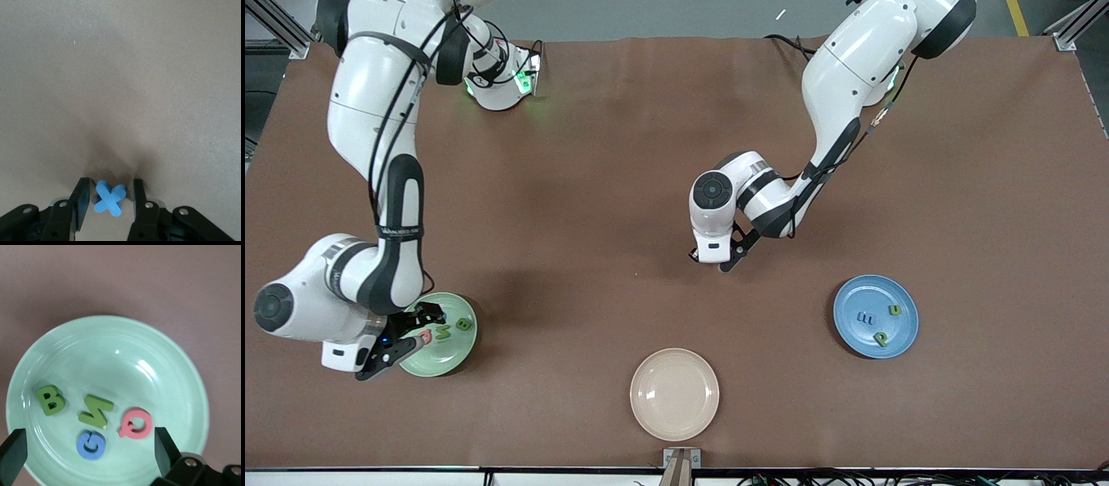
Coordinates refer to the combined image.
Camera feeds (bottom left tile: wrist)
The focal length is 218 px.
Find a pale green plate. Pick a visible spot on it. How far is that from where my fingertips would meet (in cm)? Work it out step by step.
Where the fingertips would meet: pixel (90, 431), depth ≈ 16.4 cm
Pale green plate: pixel (171, 379), depth ≈ 21.3 cm
Forward = object depth - fingertip depth = 21.3 - 16.4 = 4.9 cm
Right of the fingertips ≈ 7.6 cm
Down from the fingertips ≈ -3.3 cm
Distance = √(forward² + right² + down²) = √(4.9² + 7.6² + (-3.3)²) = 9.6 cm
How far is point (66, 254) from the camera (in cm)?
22.1
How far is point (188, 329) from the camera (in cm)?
21.9
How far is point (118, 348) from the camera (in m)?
0.218
